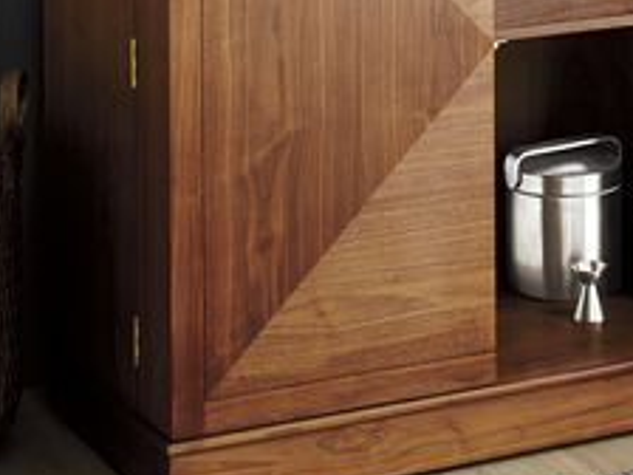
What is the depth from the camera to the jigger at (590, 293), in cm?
363.7
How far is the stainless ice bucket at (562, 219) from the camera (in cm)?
370.3
